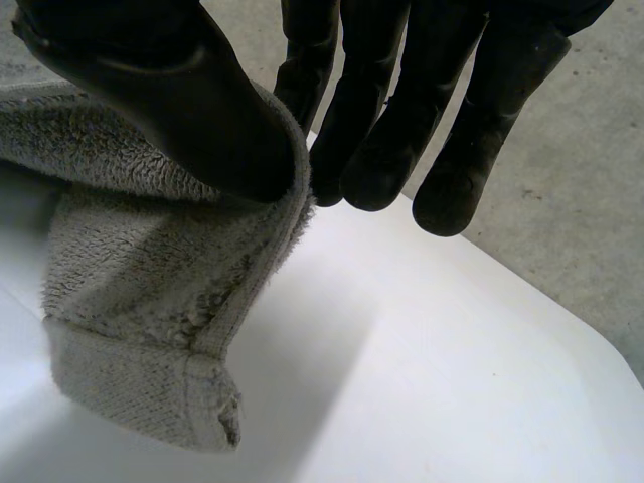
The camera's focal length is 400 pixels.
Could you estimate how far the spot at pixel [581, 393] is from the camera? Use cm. approximately 36.1 cm
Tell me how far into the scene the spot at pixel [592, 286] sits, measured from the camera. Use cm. approximately 57.8 cm
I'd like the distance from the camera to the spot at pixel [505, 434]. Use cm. approximately 24.9 cm
